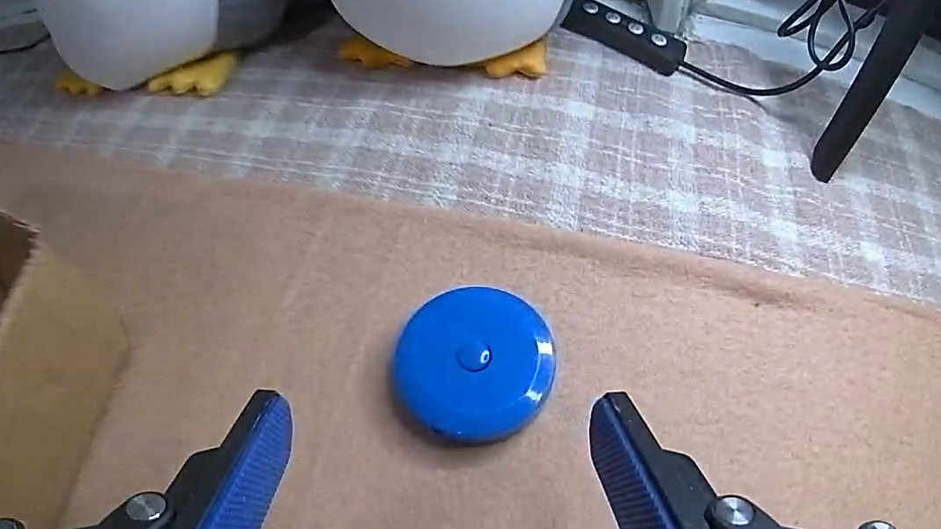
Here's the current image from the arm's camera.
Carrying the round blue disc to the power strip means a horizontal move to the right in the frame.
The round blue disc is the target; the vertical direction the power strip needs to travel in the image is down.
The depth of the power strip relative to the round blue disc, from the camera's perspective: farther.
